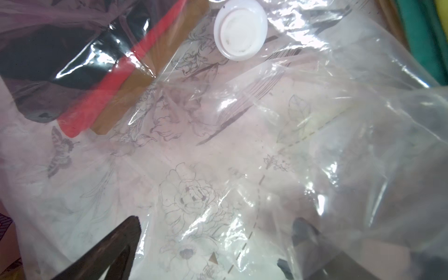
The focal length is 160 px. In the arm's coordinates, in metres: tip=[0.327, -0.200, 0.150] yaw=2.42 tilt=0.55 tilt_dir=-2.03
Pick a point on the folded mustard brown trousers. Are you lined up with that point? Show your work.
Folded mustard brown trousers: at (114, 104)
Going straight down, the gripper lands at: (231, 179)
Gap right in the image ≈ -0.175 m
Gap up in the image ≈ 0.105 m
Image right, in the arm's axes = (cos(yaw), sin(yaw)) = (cos(2.42), sin(2.42)) = (-0.751, 0.661)
Image up, in the arm's axes = (-sin(yaw), cos(yaw)) = (-0.661, -0.751)
Move = gap right · image right + gap up · image up = -0.175 · (-0.751, 0.661) + 0.105 · (-0.661, -0.751) = (0.062, -0.195) m
Target = tip + move = (0.327, -0.200) + (0.062, -0.195) = (0.389, -0.395) m
Distance to move = √(0.062² + (-0.195)²) = 0.205 m
Lined up (within 0.02 m)? 0.205 ≥ 0.02, so no
